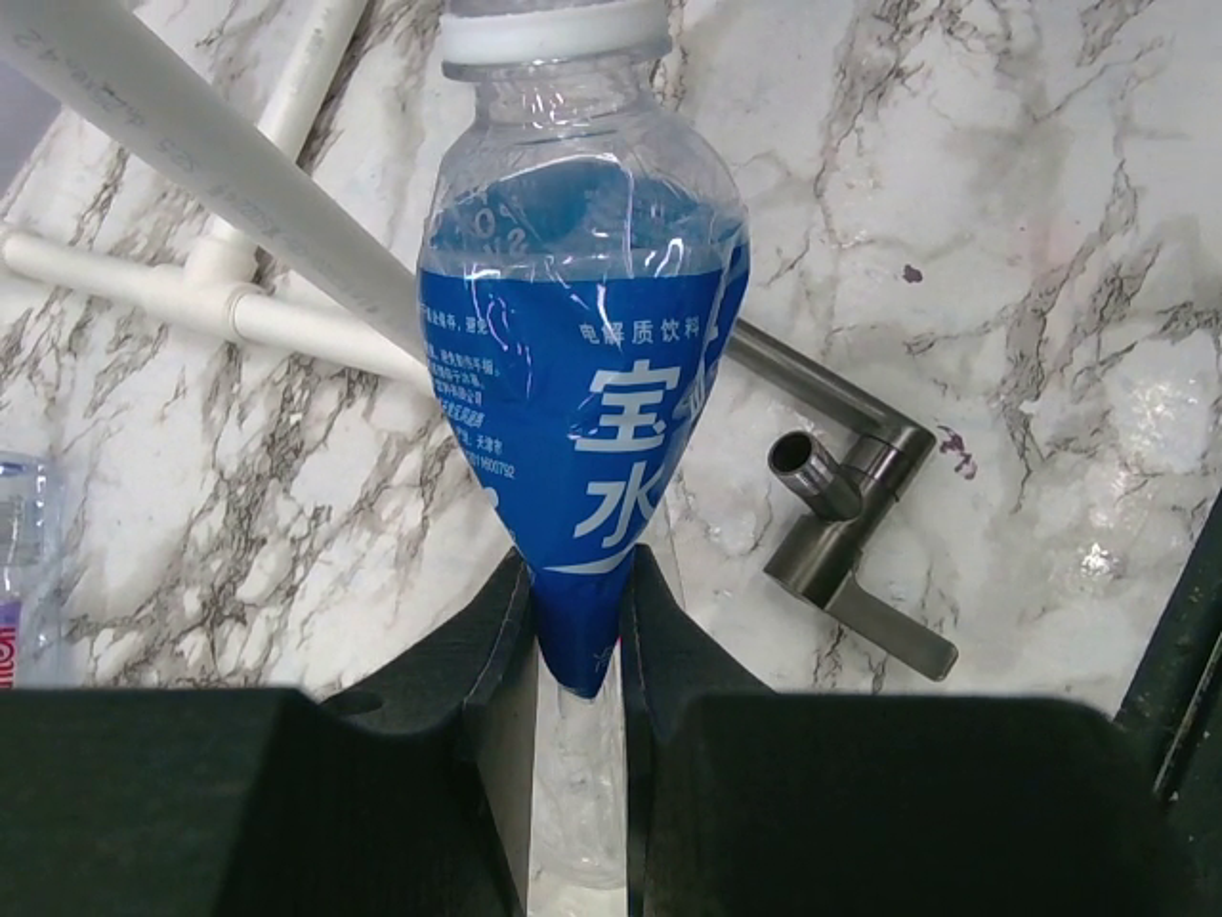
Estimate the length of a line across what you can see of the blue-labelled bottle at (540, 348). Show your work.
Physical size ≈ 4.4 cm
Edges: (428, 348), (722, 348)
Size in the image = 722 - 428 = 294 px
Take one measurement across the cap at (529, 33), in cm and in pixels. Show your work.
Physical size ≈ 3.0 cm
Edges: (442, 33), (667, 33)
Size in the image = 667 - 442 = 225 px
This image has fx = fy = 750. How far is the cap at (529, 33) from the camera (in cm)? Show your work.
Depth = focal length × physical size / size in the image = 750 × 3.0 / 225 = 10.0 cm
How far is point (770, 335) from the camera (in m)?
0.344
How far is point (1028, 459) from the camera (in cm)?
30.4
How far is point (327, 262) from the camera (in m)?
0.231
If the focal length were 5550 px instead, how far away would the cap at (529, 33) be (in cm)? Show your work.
Depth = focal length × physical size / size in the image = 5550 × 3.0 / 225 = 74.0 cm
